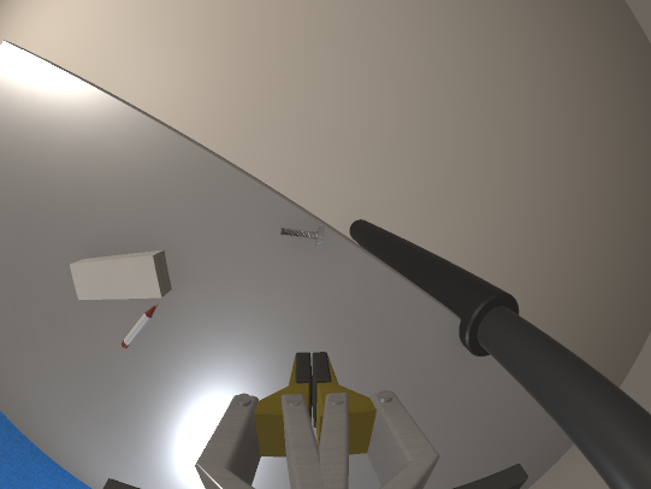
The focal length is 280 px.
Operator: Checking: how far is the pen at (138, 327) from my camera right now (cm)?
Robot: 27 cm
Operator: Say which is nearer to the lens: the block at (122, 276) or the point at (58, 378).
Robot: the block at (122, 276)
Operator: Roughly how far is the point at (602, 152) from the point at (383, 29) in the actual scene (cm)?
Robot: 166 cm
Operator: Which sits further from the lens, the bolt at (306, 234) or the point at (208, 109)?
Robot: the point at (208, 109)
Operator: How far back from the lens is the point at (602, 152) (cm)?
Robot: 117 cm
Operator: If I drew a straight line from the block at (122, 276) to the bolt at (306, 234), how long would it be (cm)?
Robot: 20 cm
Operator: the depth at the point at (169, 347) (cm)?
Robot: 29 cm
